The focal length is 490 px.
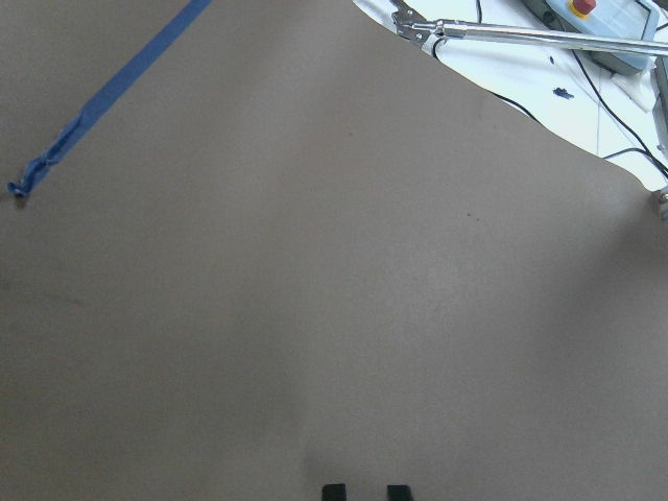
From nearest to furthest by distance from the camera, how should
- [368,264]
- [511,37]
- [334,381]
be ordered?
[334,381]
[368,264]
[511,37]

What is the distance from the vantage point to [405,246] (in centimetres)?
28.0

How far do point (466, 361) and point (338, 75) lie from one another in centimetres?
19.9

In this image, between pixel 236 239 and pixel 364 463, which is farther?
pixel 236 239

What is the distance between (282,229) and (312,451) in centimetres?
11.0

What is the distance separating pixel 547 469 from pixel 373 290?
12.8 centimetres

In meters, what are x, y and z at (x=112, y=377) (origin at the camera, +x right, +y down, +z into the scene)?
(-0.089, 0.050, 0.195)

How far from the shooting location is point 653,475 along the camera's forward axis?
10.74 inches

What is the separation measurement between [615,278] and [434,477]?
20.5cm

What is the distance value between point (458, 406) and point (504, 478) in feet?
0.130

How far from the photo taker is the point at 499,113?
372 millimetres

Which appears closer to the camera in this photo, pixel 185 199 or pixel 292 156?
pixel 185 199

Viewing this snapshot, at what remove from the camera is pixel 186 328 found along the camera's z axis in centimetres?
21.4

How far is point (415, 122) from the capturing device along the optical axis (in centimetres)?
33.1

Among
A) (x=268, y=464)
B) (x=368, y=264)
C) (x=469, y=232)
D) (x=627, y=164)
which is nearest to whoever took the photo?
(x=268, y=464)

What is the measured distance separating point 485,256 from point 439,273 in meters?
0.040

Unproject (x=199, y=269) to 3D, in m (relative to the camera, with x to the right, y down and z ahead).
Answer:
(-0.063, 0.008, 0.228)

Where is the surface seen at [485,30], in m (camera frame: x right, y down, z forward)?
(0.173, -0.254, 0.554)

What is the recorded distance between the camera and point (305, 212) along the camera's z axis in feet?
0.869

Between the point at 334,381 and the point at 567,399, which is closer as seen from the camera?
the point at 334,381

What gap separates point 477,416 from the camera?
0.248 metres

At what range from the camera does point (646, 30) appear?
730mm

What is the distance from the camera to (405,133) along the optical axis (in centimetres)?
32.3
